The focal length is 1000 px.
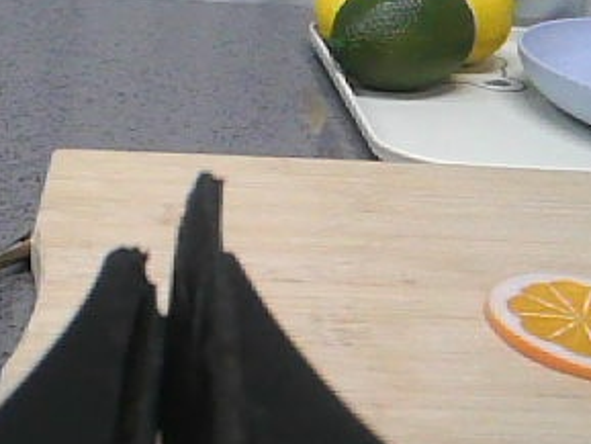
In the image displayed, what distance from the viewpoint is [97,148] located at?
1.502 ft

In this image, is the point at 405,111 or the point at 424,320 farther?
the point at 405,111

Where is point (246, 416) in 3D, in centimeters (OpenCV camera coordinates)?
(-0.4, 1.5, 8.0)

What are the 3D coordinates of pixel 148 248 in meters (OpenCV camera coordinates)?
(-0.049, 0.009, 0.335)

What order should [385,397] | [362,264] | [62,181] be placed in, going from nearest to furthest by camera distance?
[385,397]
[362,264]
[62,181]

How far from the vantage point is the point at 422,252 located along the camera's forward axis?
0.36 m

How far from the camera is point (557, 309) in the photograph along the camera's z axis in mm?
326

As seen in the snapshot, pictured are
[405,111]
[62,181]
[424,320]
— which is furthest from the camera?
[405,111]

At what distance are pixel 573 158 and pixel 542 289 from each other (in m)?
0.18

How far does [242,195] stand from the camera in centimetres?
38.8

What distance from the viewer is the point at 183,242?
127 millimetres

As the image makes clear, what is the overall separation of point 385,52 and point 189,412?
466 millimetres

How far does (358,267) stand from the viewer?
13.57 inches

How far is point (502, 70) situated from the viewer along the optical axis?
642 mm

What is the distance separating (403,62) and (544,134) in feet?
0.27

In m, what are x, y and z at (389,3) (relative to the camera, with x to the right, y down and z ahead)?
(0.052, -0.120, 0.549)

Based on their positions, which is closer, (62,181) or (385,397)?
(385,397)

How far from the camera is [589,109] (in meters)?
0.52

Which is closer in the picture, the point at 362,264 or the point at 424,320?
the point at 424,320

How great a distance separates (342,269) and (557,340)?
70 millimetres

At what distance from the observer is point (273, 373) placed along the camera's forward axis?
0.09 meters

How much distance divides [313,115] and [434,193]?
0.14 m

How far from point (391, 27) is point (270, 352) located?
0.47m
